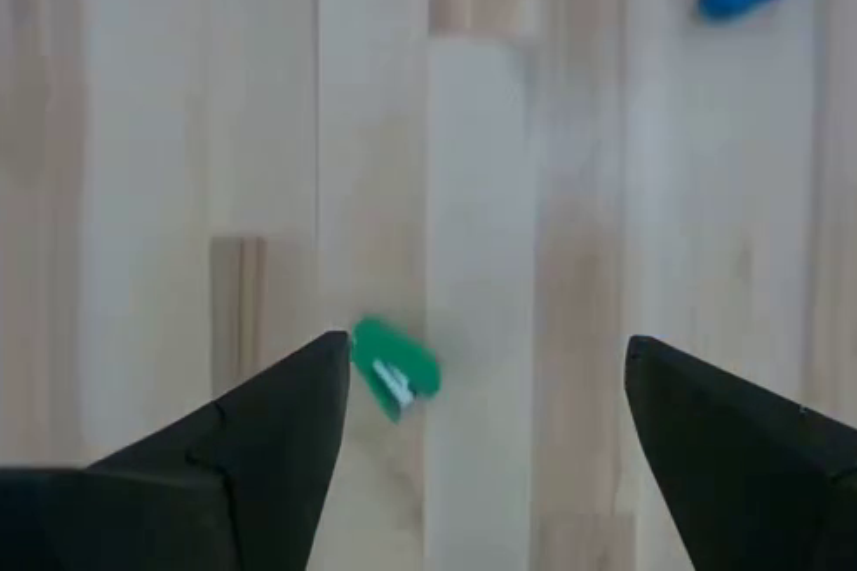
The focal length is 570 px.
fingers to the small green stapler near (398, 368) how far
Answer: Approx. 0.108 m.
